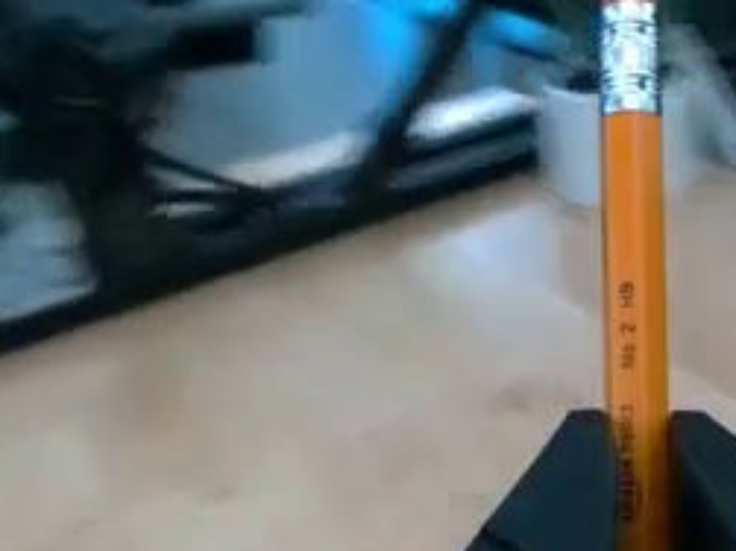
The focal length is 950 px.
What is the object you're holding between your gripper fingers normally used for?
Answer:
It is normally used for writing or drawing on paper.
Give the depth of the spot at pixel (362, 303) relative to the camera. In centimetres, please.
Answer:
52.3 cm
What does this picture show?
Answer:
It shows an orange pencil held upright in a black gripper over a light wood-coloured surface, with a blurry, cluttered background.
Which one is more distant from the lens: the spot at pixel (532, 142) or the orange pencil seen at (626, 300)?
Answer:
the spot at pixel (532, 142)
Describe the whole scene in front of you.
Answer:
My black gripper fingers are holding an upright orange pencil with a silver metal band, in front of a light wood-coloured surface. The background is blurry, with a dark edge running along the far side of the surface, a white cylindrical object behind the pencil, and dark shapes with some blue light near the top.
